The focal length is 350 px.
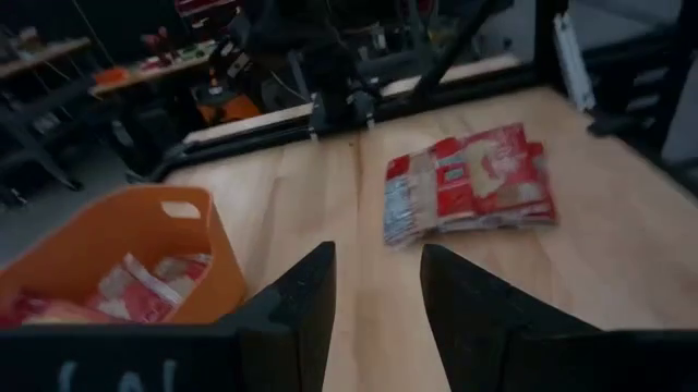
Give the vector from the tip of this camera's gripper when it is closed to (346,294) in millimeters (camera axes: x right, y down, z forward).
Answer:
(-15, 76, 244)

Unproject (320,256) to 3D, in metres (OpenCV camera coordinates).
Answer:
(-0.008, 0.015, 0.094)

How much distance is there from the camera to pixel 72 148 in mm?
3536

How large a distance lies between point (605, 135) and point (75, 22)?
15.237 feet

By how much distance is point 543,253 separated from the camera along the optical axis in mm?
337

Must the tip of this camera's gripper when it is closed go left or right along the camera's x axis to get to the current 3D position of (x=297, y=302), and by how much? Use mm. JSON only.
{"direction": "left", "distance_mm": 20}

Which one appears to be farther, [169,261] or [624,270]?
[169,261]

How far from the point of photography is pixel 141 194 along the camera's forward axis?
1.325ft

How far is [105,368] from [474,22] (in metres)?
0.63

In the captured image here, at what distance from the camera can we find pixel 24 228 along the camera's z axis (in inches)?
107.97

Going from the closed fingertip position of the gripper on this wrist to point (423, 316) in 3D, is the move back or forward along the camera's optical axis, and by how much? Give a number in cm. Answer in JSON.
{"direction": "forward", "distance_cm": 20.4}

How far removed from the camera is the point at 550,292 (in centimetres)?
30.3

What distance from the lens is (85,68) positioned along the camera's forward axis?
358.9 cm

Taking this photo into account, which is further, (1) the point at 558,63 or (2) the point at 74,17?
(2) the point at 74,17

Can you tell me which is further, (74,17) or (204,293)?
(74,17)

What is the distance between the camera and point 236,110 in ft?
8.79

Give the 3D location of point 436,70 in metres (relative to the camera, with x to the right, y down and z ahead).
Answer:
(0.148, -0.225, 0.611)

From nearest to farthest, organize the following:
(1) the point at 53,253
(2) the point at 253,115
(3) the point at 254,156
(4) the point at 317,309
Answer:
(4) the point at 317,309, (1) the point at 53,253, (3) the point at 254,156, (2) the point at 253,115

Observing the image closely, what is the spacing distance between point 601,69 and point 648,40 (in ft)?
0.32

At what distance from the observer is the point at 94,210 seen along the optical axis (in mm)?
389

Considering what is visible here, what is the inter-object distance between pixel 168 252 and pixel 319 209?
192mm

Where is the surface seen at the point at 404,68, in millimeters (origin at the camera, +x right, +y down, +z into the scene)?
(464, -1165, 3117)

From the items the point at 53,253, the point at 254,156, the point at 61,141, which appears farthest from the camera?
the point at 61,141

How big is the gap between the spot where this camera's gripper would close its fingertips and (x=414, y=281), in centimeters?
25.1

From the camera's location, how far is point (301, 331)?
0.198 ft

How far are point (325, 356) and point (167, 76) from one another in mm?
3271

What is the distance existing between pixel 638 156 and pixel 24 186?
4441 millimetres
